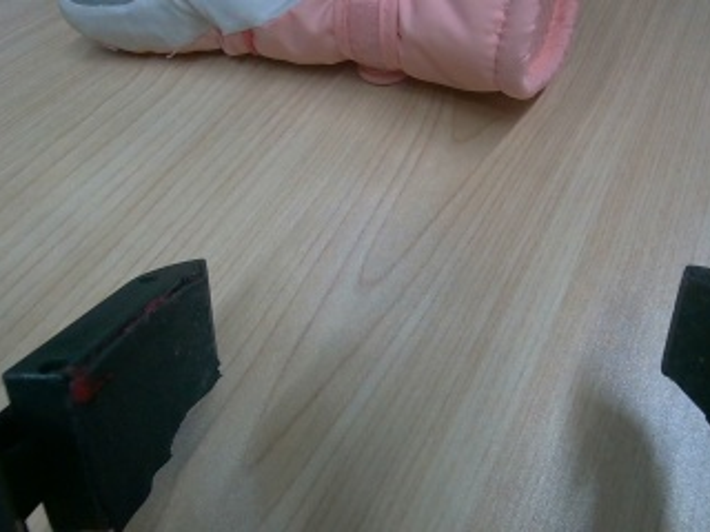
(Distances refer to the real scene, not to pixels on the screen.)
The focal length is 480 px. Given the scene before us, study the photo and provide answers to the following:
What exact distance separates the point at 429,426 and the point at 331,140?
0.317 feet

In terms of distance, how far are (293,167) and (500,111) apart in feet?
0.229

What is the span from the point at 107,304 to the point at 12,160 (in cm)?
13.3

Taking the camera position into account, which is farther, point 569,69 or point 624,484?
point 569,69

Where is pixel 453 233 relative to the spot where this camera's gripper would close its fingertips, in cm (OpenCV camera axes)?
(0.8, -1.6, 1.9)

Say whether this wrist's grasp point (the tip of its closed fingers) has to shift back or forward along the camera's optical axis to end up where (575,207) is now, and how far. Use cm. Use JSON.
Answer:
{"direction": "forward", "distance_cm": 1.8}

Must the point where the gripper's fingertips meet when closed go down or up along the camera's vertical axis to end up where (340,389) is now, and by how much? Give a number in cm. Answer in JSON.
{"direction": "down", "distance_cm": 2.1}

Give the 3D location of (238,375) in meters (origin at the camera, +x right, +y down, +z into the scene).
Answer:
(-0.028, 0.026, 0.118)

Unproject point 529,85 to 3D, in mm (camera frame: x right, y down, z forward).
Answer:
(52, -54, 139)

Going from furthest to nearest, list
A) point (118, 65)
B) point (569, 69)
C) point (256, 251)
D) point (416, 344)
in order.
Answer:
point (118, 65) → point (569, 69) → point (256, 251) → point (416, 344)

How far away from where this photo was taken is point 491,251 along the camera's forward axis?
12.6cm

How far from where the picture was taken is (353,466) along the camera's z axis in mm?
102

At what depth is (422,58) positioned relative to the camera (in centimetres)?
14.7

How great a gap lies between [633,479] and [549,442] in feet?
0.057

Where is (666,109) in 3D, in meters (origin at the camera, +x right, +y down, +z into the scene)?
(0.100, -0.050, 0.146)

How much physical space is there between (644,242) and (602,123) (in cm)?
4.7

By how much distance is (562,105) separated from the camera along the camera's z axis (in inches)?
6.06

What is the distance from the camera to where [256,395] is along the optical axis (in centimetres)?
11.4

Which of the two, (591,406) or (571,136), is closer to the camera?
(591,406)

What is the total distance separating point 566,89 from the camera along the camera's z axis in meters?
0.158

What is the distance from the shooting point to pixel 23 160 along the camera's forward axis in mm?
174

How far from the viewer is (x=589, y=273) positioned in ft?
0.389

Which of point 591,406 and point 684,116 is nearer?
point 591,406

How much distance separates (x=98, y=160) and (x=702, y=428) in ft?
0.618

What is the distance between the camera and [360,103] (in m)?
0.168

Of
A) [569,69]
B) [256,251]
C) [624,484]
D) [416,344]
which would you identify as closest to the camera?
[624,484]

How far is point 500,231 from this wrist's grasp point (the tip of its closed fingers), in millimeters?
32
